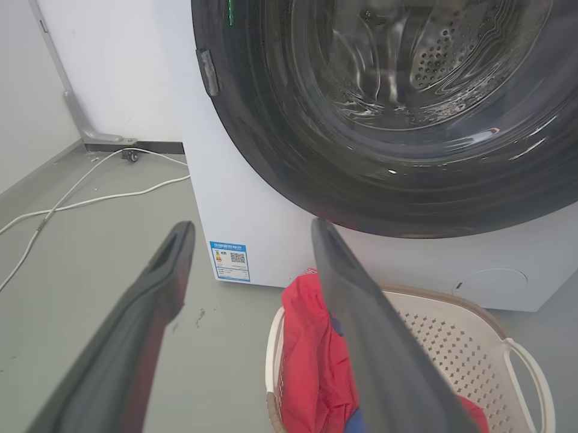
**Taking pixel (244,31) as the reference, how far behind it is pixel (103,116) in depth?**
74.2 cm.

**Range to pixel (89,284)?**
64.3 cm.

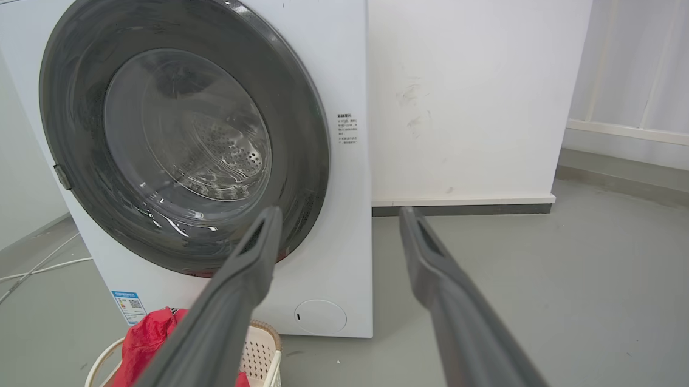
**Taking pixel (220,177) as the reference, how far behind it is pixel (604,61) in depth?**
67.2 cm.

**Range to pixel (137,292)?**
65.7 cm.

